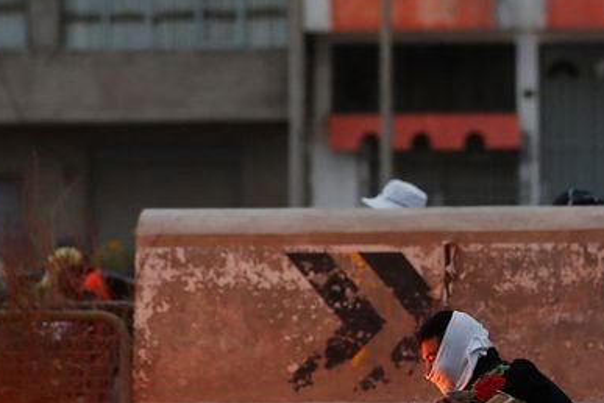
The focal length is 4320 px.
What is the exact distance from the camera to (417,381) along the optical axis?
18.7 m

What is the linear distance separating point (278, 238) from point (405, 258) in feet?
1.91

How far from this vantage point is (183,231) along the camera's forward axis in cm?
1898

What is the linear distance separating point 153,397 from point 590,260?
6.61 feet

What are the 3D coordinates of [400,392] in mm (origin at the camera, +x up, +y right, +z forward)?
(-828, 426, 18742)

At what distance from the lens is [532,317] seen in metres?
18.6

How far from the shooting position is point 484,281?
18.6m

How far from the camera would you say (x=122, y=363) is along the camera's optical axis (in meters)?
19.0

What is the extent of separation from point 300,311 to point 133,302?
0.95 metres

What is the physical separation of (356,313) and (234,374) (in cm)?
62

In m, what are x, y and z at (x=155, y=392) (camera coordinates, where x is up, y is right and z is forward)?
(-0.84, -0.64, 18.95)

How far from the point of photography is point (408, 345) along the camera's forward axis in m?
18.7

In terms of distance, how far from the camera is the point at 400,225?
18676 millimetres

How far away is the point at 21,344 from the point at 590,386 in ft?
8.33

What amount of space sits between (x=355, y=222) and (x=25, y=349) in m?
1.61

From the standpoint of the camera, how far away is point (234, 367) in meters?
18.9

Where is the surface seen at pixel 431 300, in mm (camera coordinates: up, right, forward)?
(-426, 557, 18612)

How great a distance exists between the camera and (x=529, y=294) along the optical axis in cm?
1859
